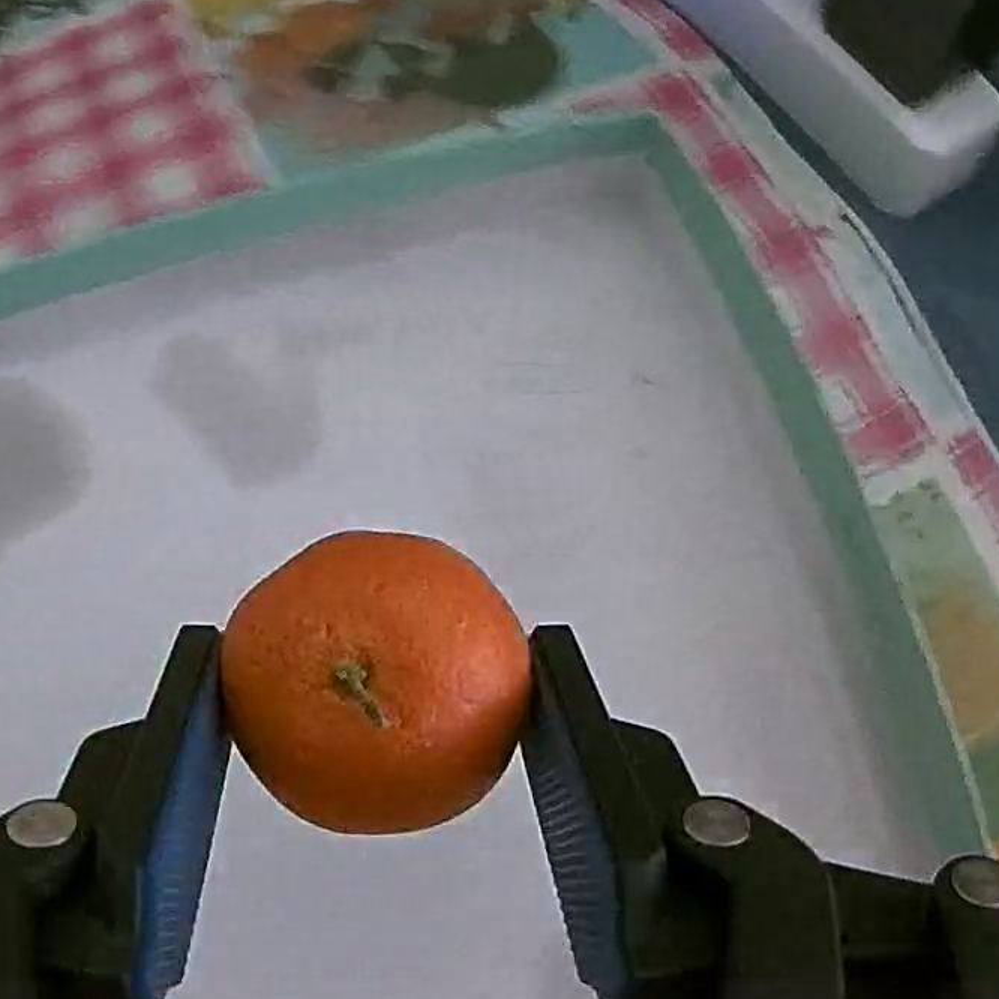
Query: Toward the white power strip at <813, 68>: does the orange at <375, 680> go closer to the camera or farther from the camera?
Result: Farther.
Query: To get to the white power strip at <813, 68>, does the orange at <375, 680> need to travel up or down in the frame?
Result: Up.
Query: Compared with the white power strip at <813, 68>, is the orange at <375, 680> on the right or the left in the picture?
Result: Left.
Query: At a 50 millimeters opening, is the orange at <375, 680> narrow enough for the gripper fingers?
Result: Yes.
